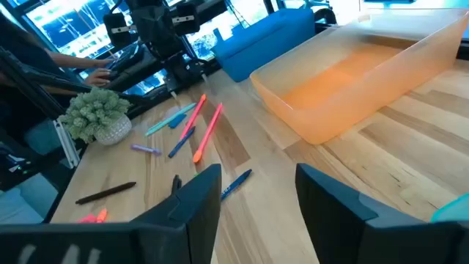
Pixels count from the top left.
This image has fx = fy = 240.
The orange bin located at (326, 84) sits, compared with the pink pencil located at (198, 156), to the right in the photo.
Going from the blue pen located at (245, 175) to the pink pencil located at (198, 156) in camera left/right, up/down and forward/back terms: 8 centimeters to the left, 2 centimeters up and 8 centimeters forward.
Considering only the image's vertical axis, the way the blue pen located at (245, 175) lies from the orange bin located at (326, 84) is down.
